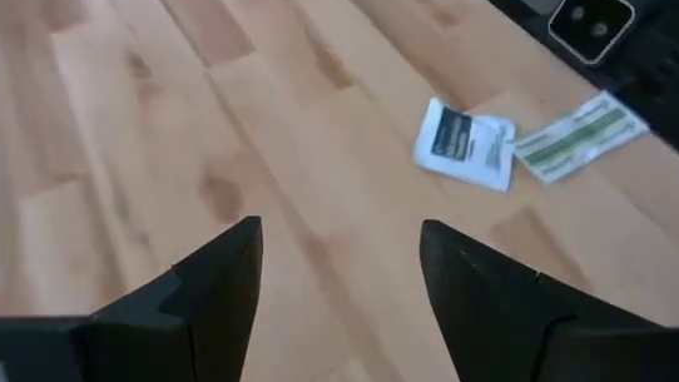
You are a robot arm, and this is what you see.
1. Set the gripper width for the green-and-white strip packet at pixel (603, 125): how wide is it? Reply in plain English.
The green-and-white strip packet at pixel (603, 125) is roughly 3.2 cm across.
